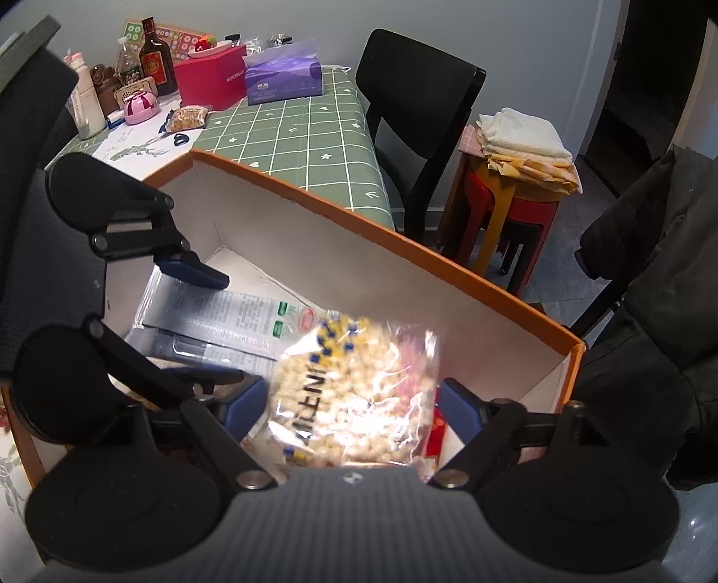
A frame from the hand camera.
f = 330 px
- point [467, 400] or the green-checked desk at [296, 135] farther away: The green-checked desk at [296, 135].
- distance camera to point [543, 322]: 131 mm.
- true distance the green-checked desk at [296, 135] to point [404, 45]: 311 mm.
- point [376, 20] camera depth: 646 mm.
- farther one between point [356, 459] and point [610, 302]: Point [610, 302].
